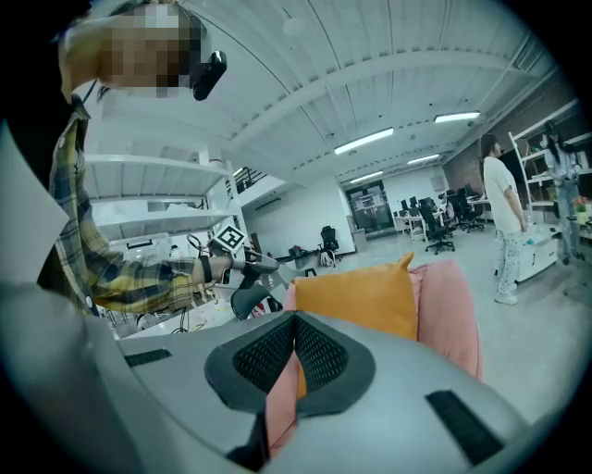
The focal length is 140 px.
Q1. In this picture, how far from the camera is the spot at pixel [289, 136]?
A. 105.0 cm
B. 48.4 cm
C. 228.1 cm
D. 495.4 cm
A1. C

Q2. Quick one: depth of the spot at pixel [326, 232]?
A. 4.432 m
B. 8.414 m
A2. A

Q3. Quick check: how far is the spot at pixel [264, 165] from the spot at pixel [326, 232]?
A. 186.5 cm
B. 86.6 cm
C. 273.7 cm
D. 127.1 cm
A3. C

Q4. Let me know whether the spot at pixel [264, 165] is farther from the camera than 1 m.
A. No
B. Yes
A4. B

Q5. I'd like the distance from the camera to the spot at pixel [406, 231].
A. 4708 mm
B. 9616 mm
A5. A

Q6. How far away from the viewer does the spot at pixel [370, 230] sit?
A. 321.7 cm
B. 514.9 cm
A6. B

